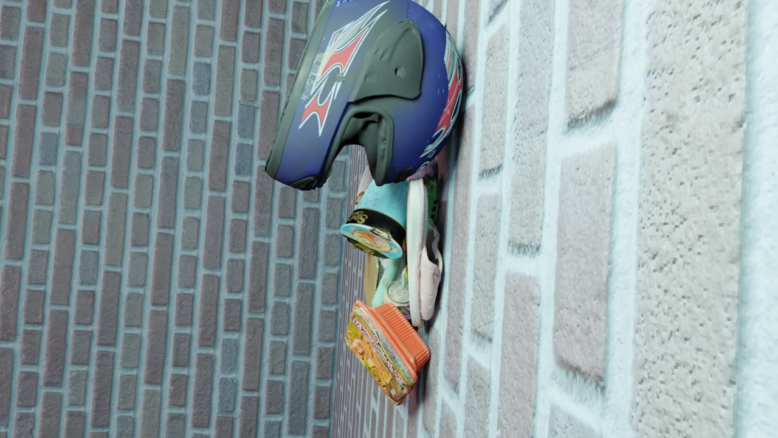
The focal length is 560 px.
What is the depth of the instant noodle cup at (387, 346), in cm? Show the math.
Edges: (354, 303), (416, 383)
Real size across the view ≈ 17.4 cm
Apparent size = √((416 - 354)² + (383 - 303)²) = 101 px
Distance = focal length × real size / apparent size = 560 × 17.4 / 101 = 96.5 cm
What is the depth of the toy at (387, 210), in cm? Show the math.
Edges: (405, 184), (405, 252)
Real size across the view ≈ 13.2 cm
Apparent size = 252 - 184 = 68 px
Distance = focal length × real size / apparent size = 560 × 13.2 / 68 = 108.7 cm
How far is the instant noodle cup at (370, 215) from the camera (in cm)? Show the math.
Edges: (374, 181), (374, 256)
Real size across the view ≈ 12.7 cm
Apparent size = 256 - 181 = 75 px
Distance = focal length × real size / apparent size = 560 × 12.7 / 75 = 94.8 cm
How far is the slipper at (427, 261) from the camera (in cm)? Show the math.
Edges: (420, 178), (428, 320)
Real size across the view ≈ 22.6 cm
Apparent size = √((428 - 420)² + (320 - 178)²) = 142 px
Distance = focal length × real size / apparent size = 560 × 22.6 / 142 = 89.1 cm
